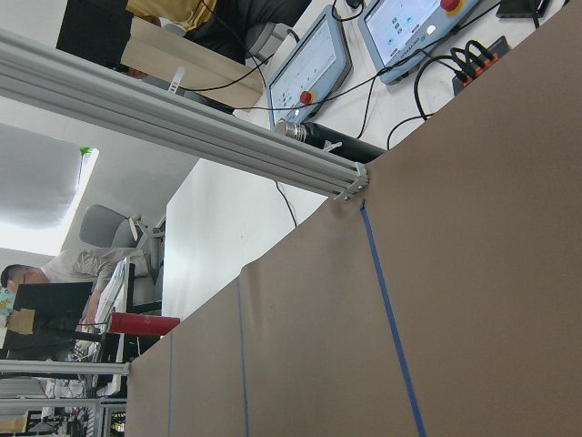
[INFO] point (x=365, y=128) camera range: 32.9 inches
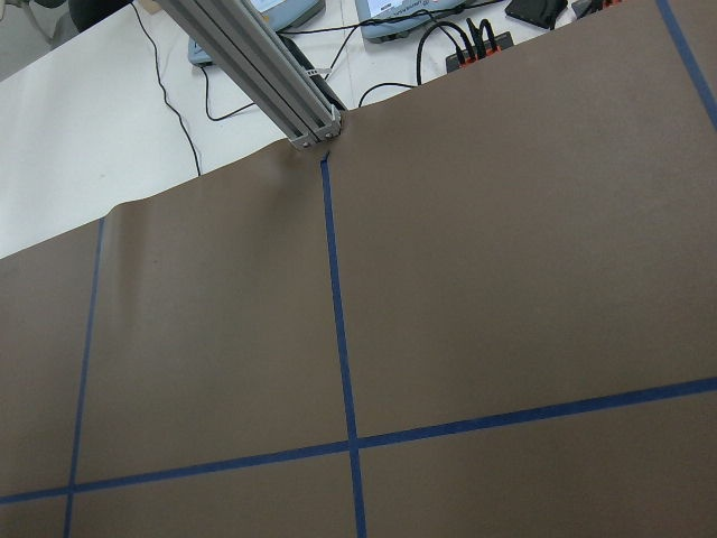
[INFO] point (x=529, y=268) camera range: 19.5 inches
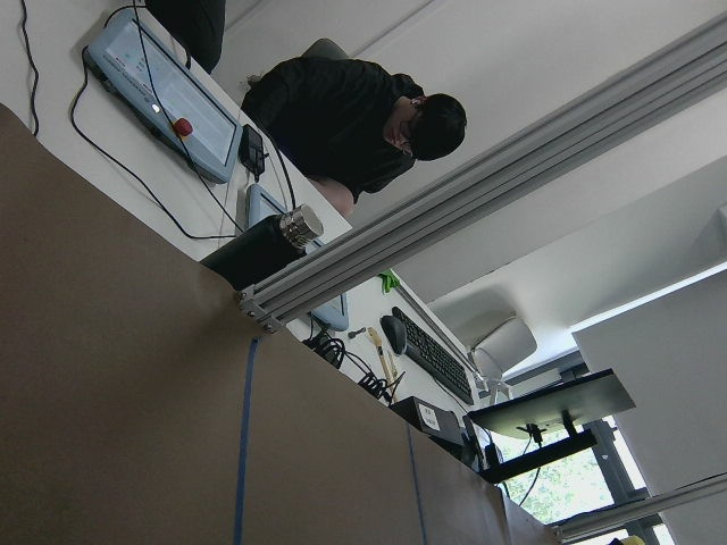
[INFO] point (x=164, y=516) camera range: 17.5 inches
